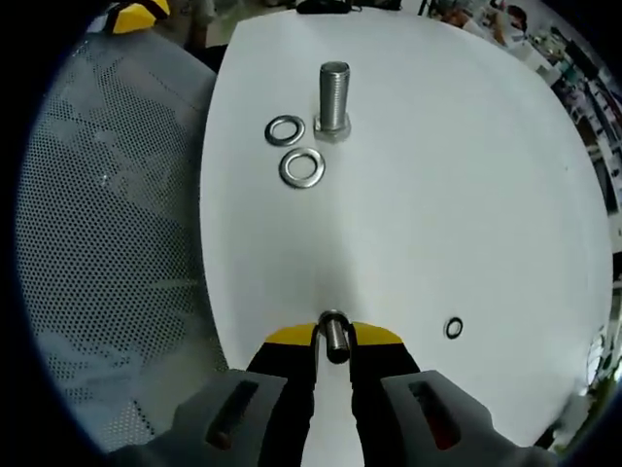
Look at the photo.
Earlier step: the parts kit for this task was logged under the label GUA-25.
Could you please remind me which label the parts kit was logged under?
The parts kit was logged under the label GUA-25.
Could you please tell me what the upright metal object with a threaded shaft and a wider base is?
A bolt
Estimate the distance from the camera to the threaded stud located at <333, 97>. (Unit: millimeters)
Measured from the camera, the threaded stud located at <333, 97> is 118 mm away.
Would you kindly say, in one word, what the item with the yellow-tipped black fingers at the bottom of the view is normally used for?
Gripping
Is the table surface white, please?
Yes, it is white.
